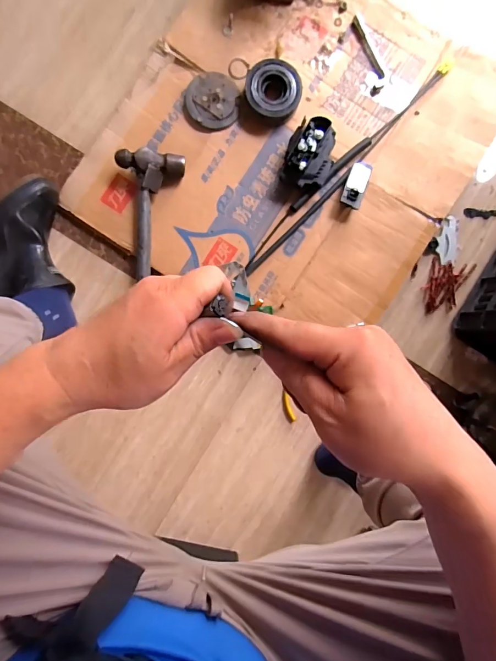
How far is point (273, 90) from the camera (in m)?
0.687
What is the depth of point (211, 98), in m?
0.706
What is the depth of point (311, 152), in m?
0.665
